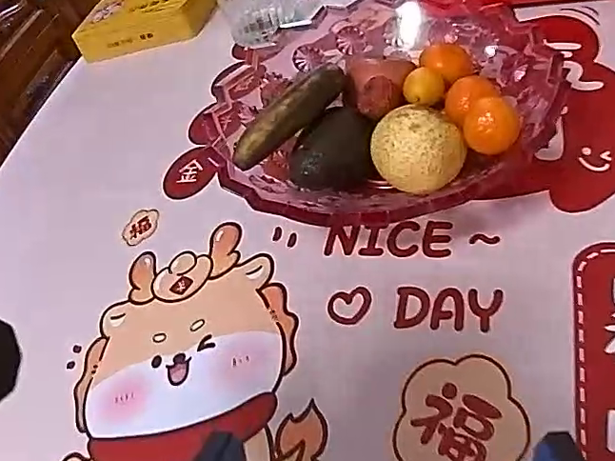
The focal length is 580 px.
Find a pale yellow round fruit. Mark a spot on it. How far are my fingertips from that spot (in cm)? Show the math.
Where the fingertips would meet: at (393, 449), depth ≈ 12.9 cm
Pale yellow round fruit: at (415, 148), depth ≈ 38.0 cm
Forward = object depth − fingertip depth = 38.0 − 12.9 = 25.1 cm
Right of the fingertips ≈ 1.7 cm
Down from the fingertips ≈ -13.1 cm
Distance = √(forward² + right² + down²) = √(25.1² + 1.7² + (-13.1)²) = 28.4 cm
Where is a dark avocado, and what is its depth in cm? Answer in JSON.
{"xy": [330, 156], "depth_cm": 40.8}
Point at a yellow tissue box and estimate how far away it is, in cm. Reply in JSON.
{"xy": [156, 14], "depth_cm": 61.8}
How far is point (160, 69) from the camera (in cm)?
62.0
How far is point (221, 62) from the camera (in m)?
0.598
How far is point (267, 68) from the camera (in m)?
0.474
